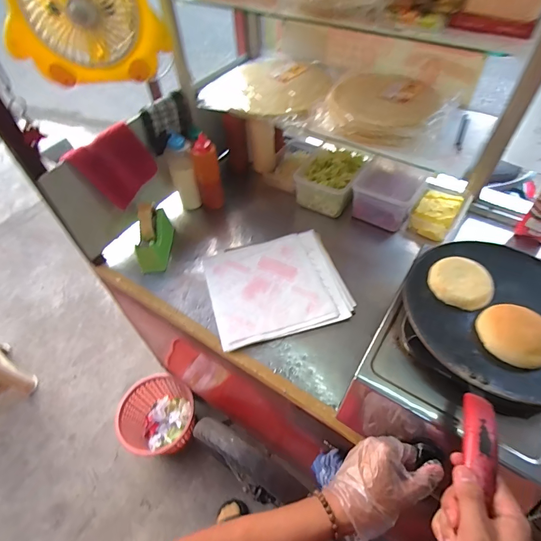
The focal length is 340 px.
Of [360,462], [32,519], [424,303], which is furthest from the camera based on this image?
[32,519]

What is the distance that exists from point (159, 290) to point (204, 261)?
0.415ft

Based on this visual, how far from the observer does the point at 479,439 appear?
1.295 feet

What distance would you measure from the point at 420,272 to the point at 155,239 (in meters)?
0.585

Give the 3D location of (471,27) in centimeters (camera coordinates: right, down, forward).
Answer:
(30.2, -36.6, 51.6)

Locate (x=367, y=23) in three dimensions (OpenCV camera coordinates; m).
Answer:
(0.158, -0.403, 0.560)

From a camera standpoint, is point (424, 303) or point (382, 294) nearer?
point (424, 303)

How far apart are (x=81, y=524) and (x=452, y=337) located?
156.6cm

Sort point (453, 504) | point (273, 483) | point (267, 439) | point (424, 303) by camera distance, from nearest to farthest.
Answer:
point (453, 504) < point (424, 303) < point (273, 483) < point (267, 439)

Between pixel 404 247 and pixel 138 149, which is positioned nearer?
pixel 138 149

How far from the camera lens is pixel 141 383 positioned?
1419 millimetres

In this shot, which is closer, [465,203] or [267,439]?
[465,203]

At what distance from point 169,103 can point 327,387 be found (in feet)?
2.348

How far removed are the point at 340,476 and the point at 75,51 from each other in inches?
32.78

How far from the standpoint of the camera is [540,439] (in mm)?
480

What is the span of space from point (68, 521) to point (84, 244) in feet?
4.046

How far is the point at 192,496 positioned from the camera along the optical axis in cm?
137.6

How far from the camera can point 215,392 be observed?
131.1cm

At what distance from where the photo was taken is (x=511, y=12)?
0.487 m

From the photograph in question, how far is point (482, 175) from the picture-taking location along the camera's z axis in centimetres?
83.8

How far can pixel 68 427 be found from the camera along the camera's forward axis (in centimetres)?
159.1

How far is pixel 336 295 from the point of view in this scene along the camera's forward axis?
75.7 cm

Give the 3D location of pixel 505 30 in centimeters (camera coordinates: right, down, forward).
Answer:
(34.4, -35.1, 50.3)
